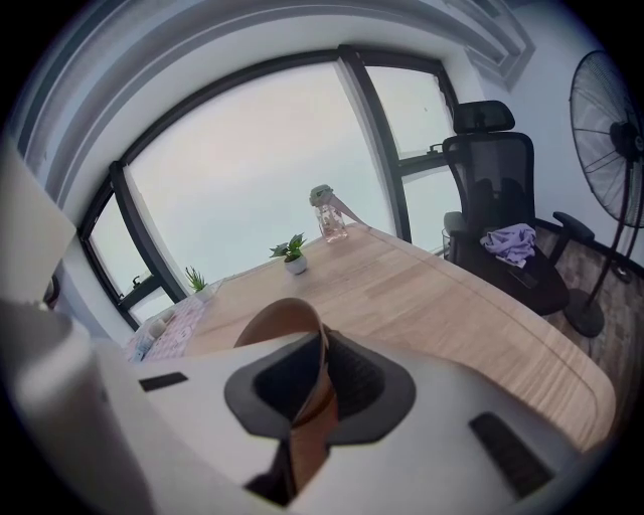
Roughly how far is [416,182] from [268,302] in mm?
1164

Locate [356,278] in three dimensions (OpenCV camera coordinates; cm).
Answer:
(6.2, 4.3, 29.9)

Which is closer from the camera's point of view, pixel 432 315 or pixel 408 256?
pixel 432 315

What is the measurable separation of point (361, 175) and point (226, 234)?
91.5cm

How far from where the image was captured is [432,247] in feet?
3.759

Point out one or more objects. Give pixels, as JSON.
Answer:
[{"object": "brown bowl", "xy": [273, 320]}]

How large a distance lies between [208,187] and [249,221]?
12.73 inches

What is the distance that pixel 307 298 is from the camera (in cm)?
29.9

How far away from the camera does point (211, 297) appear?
470mm

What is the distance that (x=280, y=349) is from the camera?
76mm

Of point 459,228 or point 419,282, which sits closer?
point 419,282

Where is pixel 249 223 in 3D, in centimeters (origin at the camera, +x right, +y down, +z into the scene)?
(-46.0, -19.7, 83.6)

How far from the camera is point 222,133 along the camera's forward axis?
0.616 m

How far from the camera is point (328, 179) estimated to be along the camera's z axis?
0.843 meters

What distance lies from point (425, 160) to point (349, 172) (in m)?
0.590

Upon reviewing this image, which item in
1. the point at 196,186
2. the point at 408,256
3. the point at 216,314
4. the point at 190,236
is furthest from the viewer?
the point at 190,236

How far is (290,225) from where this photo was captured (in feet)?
2.928

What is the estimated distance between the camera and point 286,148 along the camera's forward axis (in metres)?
0.731
